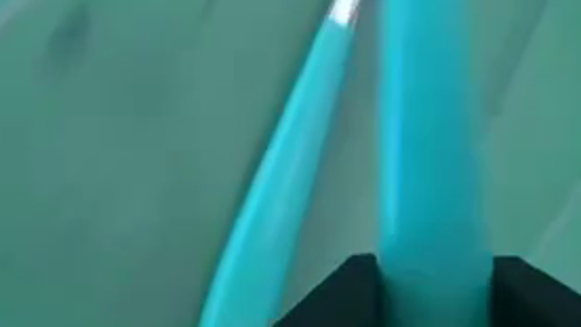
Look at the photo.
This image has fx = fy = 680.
Does the spot at column 26, row 64 lie farther from the camera than the teal-handled spoon at column 422, row 77?
Yes.
Does the spot at column 342, row 302 lie farther from the camera than the spot at column 539, row 224?
No.
Does the spot at column 422, row 150 lie farther from the camera than the spot at column 125, row 136?
No.
Does the spot at column 108, row 180 lie farther from the camera than the spot at column 449, row 22?
Yes.
